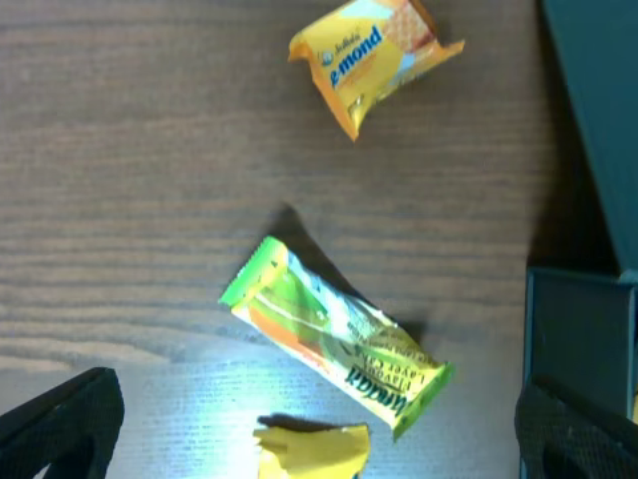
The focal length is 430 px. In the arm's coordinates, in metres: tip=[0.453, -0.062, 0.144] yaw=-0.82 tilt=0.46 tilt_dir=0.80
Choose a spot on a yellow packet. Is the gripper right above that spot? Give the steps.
Yellow packet: pixel (326, 454)
Going straight down, the gripper lands at: (319, 307)
Error right in the image ≈ 0.005 m
Error up in the image ≈ -0.081 m
Image right, in the arm's axes = (cos(yaw), sin(yaw)) = (cos(-0.82), sin(-0.82)) = (0.682, -0.731)
Image up, in the arm's axes = (-sin(yaw), cos(yaw)) = (0.731, 0.682)
Move = error right × image right + error up × image up = 0.005 × (0.682, -0.731) + (-0.081) × (0.731, 0.682) = (-0.056, -0.059) m
Target = tip + move = (0.453, -0.062) + (-0.056, -0.059) = (0.397, -0.121) m
Distance to move = √((-0.056)² + (-0.059)²) = 0.081 m
Lined up (within 0.02 m)? 0.081 ≥ 0.02, so no
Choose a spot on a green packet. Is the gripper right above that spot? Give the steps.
Green packet: pixel (331, 330)
Going straight down, the gripper lands at: (319, 307)
Error right in the image ≈ 0.007 m
Error up in the image ≈ -0.013 m
Image right, in the arm's axes = (cos(yaw), sin(yaw)) = (cos(-0.82), sin(-0.82)) = (0.682, -0.731)
Image up, in the arm's axes = (-sin(yaw), cos(yaw)) = (0.731, 0.682)
Move = error right × image right + error up × image up = 0.007 × (0.682, -0.731) + (-0.013) × (0.731, 0.682) = (-0.005, -0.014) m
Target = tip + move = (0.453, -0.062) + (-0.005, -0.014) = (0.448, -0.076) m
Distance to move = √((-0.005)² + (-0.014)²) = 0.015 m
Lined up (within 0.02 m)? 0.015 < 0.02, so yes
